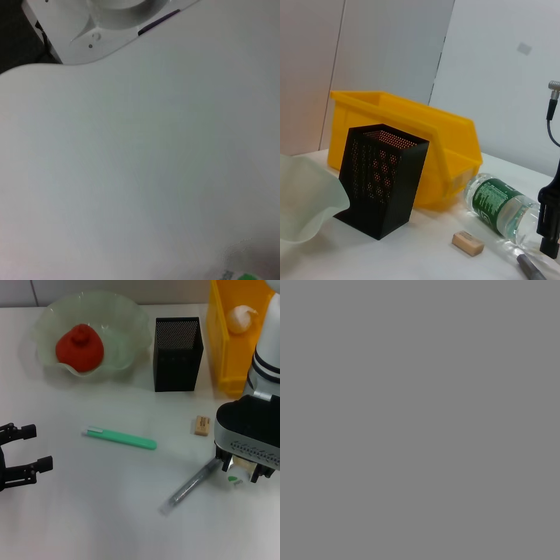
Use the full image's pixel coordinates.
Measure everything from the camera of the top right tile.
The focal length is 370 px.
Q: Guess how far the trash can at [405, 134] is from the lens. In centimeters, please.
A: 46.5 centimeters
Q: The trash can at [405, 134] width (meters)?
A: 0.096 meters
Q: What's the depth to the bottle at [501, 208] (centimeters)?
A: 47.9 centimeters
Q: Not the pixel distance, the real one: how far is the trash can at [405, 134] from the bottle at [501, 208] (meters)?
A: 0.154 meters
